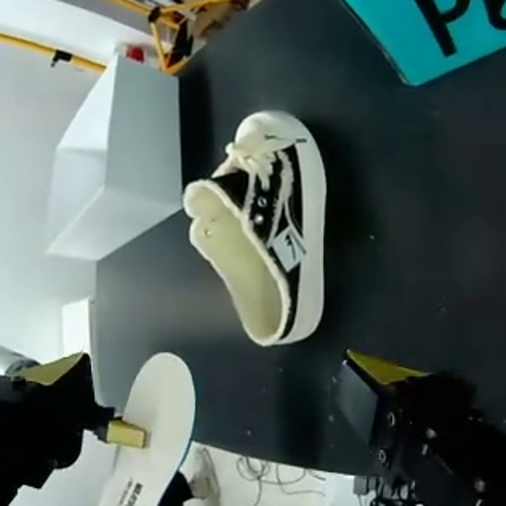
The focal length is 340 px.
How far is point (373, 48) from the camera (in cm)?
30.6
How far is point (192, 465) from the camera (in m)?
1.563
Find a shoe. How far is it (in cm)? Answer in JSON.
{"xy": [265, 237], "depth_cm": 29.5}
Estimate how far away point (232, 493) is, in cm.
132.5
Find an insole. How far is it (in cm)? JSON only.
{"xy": [144, 461], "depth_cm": 28.9}
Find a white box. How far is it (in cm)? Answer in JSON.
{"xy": [122, 156], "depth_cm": 49.3}
